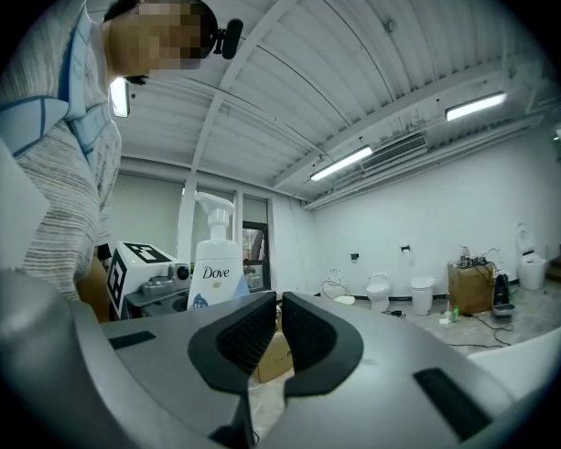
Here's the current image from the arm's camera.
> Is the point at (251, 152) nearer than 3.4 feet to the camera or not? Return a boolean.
false
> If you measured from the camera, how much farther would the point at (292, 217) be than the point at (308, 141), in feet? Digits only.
6.1
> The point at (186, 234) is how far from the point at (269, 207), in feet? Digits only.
6.3
